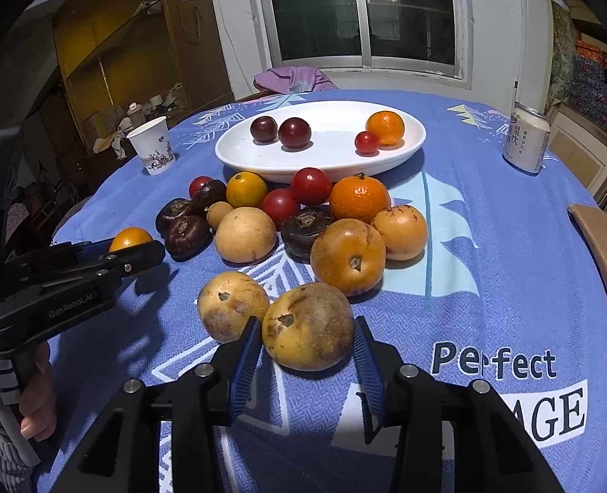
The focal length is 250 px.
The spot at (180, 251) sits 19 centimetres from the camera.
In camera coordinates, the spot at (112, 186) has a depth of 36 centimetres.
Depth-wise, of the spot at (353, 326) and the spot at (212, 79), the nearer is the spot at (353, 326).
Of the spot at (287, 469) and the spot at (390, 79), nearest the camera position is the spot at (287, 469).
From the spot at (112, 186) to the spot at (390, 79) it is 135 centimetres.
